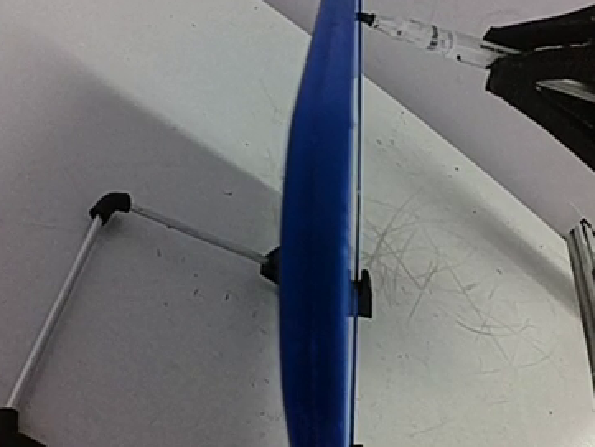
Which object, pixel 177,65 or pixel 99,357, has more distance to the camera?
Pixel 177,65.
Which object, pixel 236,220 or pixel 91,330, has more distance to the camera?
Pixel 236,220.
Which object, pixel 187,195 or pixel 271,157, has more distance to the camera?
Pixel 271,157.
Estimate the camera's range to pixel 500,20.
Approximately 65.9 cm.
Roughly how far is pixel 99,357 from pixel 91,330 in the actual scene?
Approximately 1.4 cm.
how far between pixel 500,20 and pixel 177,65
Approximately 43.3 cm.
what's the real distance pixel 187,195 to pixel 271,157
Approximately 10.6 cm.
